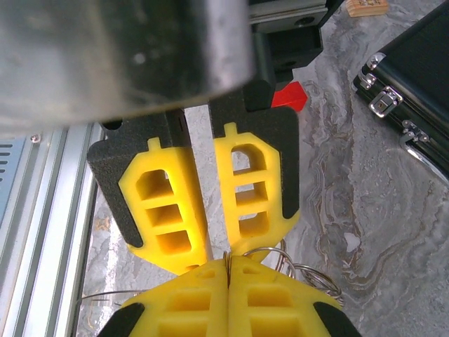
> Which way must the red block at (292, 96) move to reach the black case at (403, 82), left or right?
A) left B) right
B)
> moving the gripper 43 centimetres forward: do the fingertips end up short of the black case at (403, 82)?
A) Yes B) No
B)
